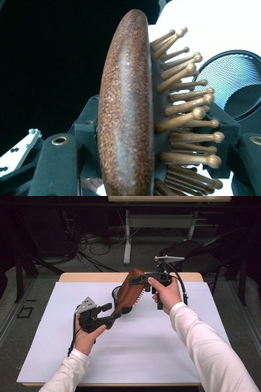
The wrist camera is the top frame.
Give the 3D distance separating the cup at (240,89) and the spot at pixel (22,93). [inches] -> 44.5 inches
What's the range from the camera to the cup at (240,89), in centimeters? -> 29.1 centimeters
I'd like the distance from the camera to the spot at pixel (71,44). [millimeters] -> 1199 millimeters
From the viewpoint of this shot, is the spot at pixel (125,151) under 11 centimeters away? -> Yes
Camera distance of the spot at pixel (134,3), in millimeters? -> 1394 millimeters
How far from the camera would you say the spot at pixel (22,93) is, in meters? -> 1.099 meters
